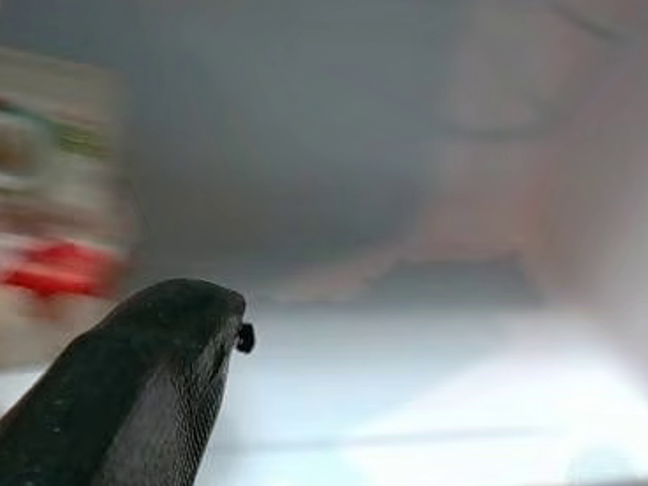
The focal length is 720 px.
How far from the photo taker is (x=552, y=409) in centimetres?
28.9

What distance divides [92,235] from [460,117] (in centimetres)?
19.3

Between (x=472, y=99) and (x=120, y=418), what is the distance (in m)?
0.327

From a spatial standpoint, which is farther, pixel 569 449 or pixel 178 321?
pixel 569 449

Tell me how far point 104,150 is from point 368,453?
14.8cm

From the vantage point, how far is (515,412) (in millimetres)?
288

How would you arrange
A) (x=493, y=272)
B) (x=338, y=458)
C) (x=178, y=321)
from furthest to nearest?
1. (x=493, y=272)
2. (x=338, y=458)
3. (x=178, y=321)

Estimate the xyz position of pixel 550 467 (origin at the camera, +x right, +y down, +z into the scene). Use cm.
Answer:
(8.7, 8.6, 26.5)

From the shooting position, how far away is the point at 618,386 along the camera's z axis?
0.976 feet

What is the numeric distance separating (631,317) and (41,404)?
298mm

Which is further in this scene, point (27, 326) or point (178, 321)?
point (27, 326)

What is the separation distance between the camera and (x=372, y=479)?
260mm

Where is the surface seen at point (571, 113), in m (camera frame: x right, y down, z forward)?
(0.127, -0.067, 0.355)

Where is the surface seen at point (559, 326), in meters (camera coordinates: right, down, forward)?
(0.113, 0.040, 0.334)

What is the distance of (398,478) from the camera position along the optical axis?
0.856ft

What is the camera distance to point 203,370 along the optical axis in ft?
0.266

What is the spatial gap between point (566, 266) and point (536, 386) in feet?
0.281

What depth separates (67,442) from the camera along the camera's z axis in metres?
0.063

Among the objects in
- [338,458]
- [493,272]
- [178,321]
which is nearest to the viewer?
[178,321]

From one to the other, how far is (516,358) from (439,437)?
0.062 m

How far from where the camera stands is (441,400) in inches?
11.53

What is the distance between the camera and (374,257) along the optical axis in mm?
380

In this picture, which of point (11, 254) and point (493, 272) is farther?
point (493, 272)
